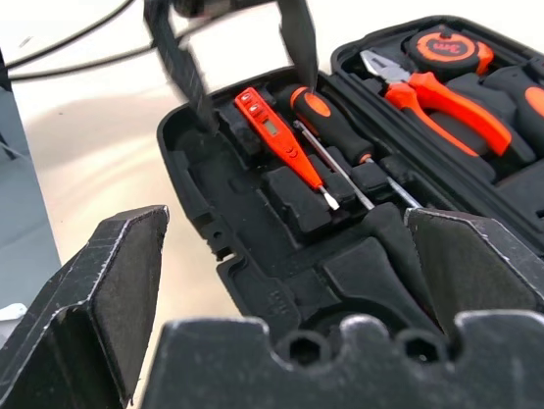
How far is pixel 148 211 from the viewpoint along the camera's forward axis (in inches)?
3.47

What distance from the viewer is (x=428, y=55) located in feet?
1.015

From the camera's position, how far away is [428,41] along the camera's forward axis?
323 mm

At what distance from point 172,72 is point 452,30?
0.790 feet

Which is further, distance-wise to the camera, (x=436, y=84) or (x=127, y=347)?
(x=436, y=84)

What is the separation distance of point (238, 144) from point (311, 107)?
2.32 inches

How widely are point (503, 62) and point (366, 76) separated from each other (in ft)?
0.347

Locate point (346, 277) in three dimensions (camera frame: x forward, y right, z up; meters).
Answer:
(0.202, 0.038, -0.038)

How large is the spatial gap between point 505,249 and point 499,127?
226 mm

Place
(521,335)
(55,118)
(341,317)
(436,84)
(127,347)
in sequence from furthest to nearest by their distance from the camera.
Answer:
(55,118) → (436,84) → (341,317) → (127,347) → (521,335)

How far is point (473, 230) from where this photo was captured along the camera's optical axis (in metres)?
0.074

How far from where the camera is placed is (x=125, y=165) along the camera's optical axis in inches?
11.58

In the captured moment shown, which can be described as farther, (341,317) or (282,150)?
(282,150)

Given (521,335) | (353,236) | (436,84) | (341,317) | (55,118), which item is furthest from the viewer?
(55,118)

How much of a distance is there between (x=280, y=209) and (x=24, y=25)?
1.452 feet

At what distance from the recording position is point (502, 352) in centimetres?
4.6

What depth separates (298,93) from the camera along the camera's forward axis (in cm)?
29.6

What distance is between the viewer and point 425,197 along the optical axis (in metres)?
0.236

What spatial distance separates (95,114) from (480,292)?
342 mm

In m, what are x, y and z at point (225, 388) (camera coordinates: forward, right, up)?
(0.042, -0.005, -0.020)

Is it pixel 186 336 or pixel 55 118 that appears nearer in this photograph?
pixel 186 336

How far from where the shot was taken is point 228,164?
0.913 ft

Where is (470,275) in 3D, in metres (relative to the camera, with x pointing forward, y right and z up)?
(0.075, 0.038, -0.014)
